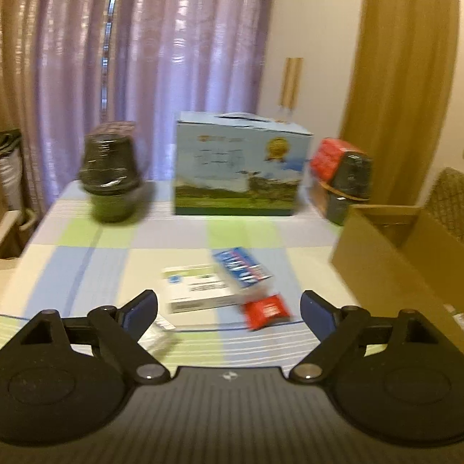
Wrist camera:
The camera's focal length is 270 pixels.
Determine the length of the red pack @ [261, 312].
5.8 centimetres
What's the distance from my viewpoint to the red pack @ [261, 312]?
36.0 centimetres
